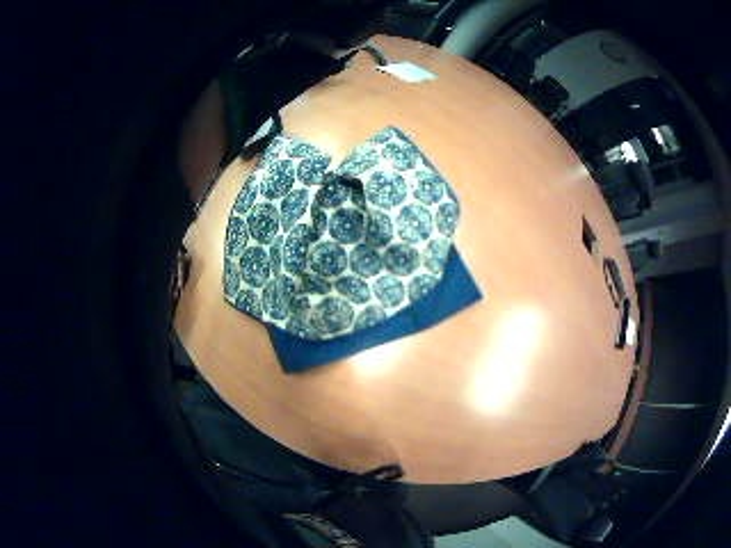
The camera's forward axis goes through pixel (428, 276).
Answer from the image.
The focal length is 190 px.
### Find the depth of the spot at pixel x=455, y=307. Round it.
17 cm.

